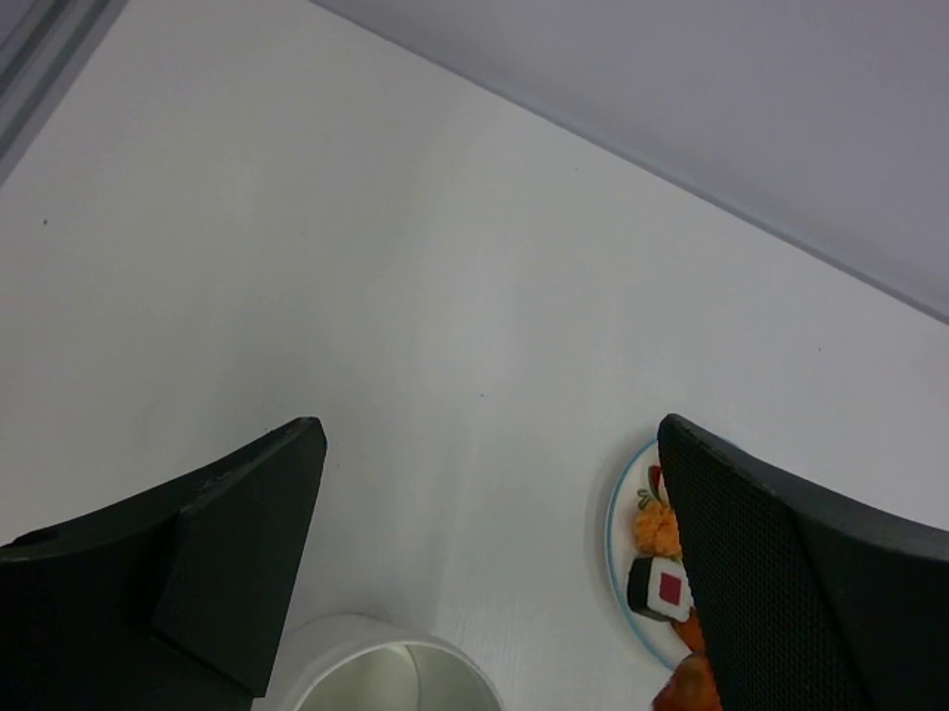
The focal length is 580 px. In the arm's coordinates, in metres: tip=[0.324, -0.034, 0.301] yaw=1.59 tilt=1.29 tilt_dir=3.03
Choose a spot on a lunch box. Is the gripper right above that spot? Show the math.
Lunch box: at (389, 664)
Where the gripper would land: (321, 532)
Error right in the image ≈ 0.047 m
Error up in the image ≈ -0.080 m
Image right, in the arm's axes = (cos(yaw), sin(yaw)) = (cos(1.59), sin(1.59)) = (-0.019, 1.000)
Image up, in the arm's axes = (-sin(yaw), cos(yaw)) = (-1.000, -0.019)
Move = error right × image right + error up × image up = 0.047 × (-0.019, 1.000) + (-0.080) × (-1.000, -0.019) = (0.079, 0.049) m
Goal = tip + move = (0.324, -0.034) + (0.079, 0.049) = (0.403, 0.015) m
Distance to move = √(0.079² + 0.049²) = 0.093 m
Lined up (within 0.02 m)? 0.093 ≥ 0.02, so no
